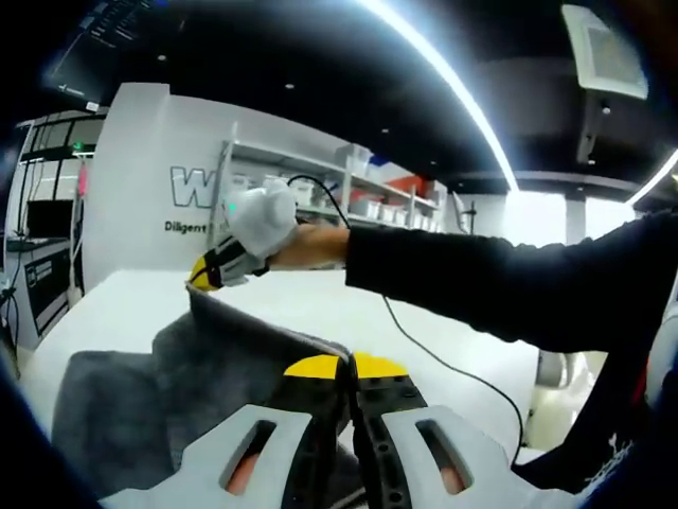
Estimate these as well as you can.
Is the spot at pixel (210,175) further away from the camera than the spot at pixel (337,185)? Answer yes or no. no
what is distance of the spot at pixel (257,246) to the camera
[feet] ~0.7 feet
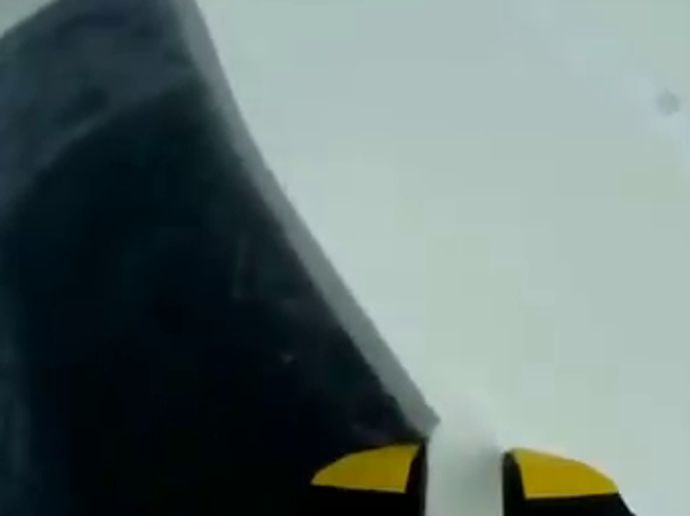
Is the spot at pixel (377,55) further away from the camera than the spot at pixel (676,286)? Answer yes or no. yes
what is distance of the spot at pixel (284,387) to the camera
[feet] ~0.4 feet
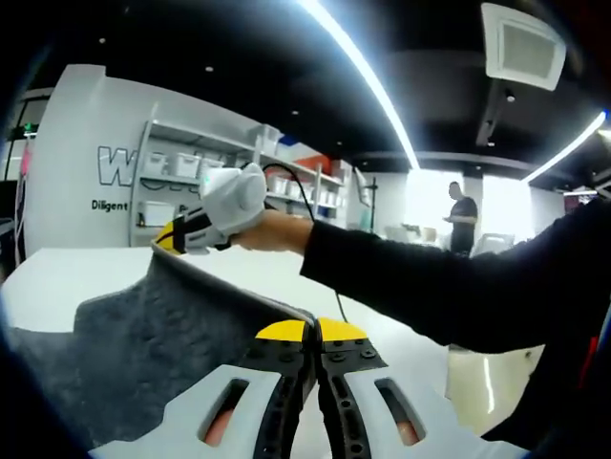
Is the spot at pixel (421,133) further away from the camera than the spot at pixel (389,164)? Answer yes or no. no
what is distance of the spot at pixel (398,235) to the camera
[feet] ~8.7 feet
